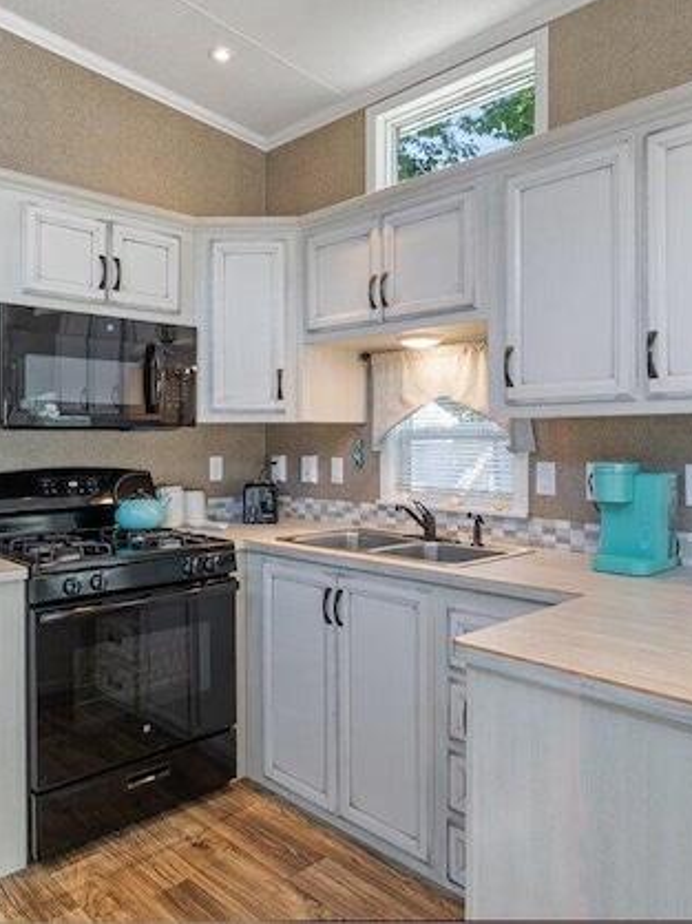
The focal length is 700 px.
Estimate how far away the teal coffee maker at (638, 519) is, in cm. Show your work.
Endpoints: (632, 463), (632, 576)
True size ≈ 32.9 cm
Size in the image = 576 - 463 = 113 px
Distance from the camera = focal length × true size / size in the image = 700 × 32.9 / 113 = 203.8 cm
